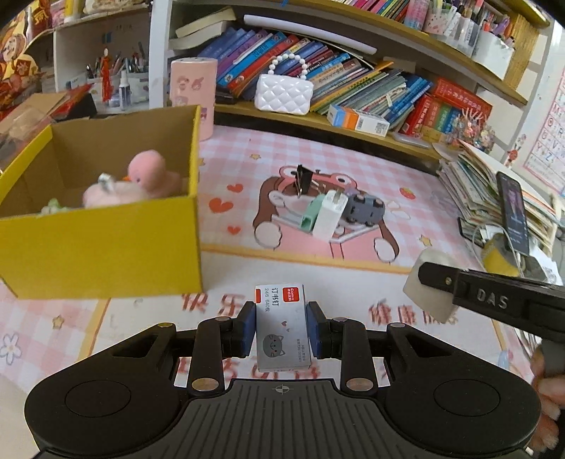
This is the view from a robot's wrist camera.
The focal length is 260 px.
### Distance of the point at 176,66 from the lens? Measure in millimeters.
Around 362 millimeters.

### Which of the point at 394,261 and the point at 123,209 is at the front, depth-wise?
Closer: the point at 123,209

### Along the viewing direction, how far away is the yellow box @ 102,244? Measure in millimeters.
Depth: 171 millimeters.

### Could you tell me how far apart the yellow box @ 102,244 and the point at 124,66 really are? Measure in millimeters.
That's roughly 777 millimeters.

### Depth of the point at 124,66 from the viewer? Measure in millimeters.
The camera is 575 millimeters from the point at 124,66.

